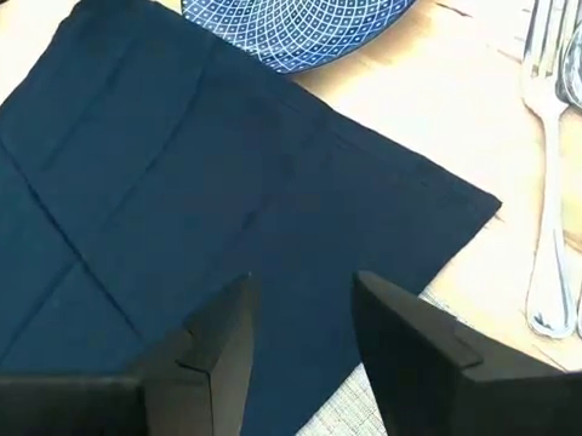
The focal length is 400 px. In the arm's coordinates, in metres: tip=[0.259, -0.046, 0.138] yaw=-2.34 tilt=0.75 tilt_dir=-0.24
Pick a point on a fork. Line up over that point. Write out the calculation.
Fork: pixel (547, 182)
Where the gripper would land: (385, 308)
Error right in the image: about 0.092 m
Error up in the image: about 0.066 m
Image right, in the arm's axes = (cos(yaw), sin(yaw)) = (cos(-2.34), sin(-2.34)) = (-0.696, -0.718)
Image up, in the arm's axes = (-sin(yaw), cos(yaw)) = (0.718, -0.696)
Move = error right * image right + error up * image up = 0.092 * (-0.696, -0.718) + 0.066 * (0.718, -0.696) = (-0.017, -0.112) m
New position = tip + move = (0.259, -0.046) + (-0.017, -0.112) = (0.242, -0.158) m
Distance to move = sqrt((-0.017)^2 + (-0.112)^2) = 0.113 m
Lined up before moving (within 0.02 m)? 0.113 >= 0.02, so no
